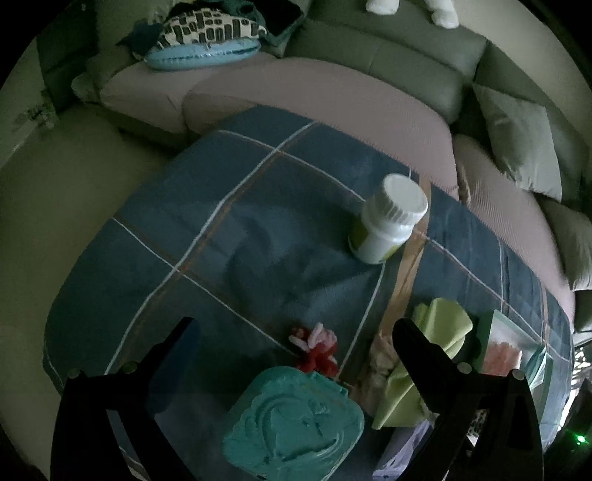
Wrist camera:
In this image, the depth of the white pill bottle @ column 389, row 222 is roughly 19.2 cm.
The Euclidean distance from the teal towel roll @ column 292, row 418 to the spot at pixel column 406, row 158 measures 46.8 cm.
Relative to the camera, the small red-and-pink flower trinket @ column 316, row 349 sits at a depth of 18.7 cm.
The z-distance from the camera to the spot at pixel column 210, row 387 is 17.2 cm.
From the camera's viewpoint, the closer of the teal towel roll @ column 292, row 418 and the spot at pixel column 219, row 106 is the teal towel roll @ column 292, row 418.
The spot at pixel column 461, row 154 lies at roughly 52.6 cm from the camera.
The z-distance from the camera to the spot at pixel column 249, row 320 is 20.7 cm.
